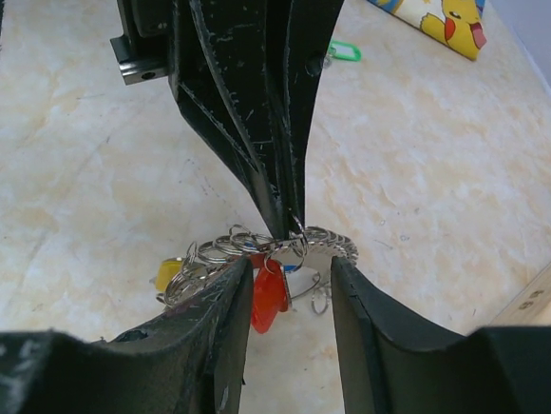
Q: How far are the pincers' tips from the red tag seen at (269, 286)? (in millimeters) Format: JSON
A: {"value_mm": 26}
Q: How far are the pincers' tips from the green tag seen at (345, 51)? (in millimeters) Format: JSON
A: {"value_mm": 349}
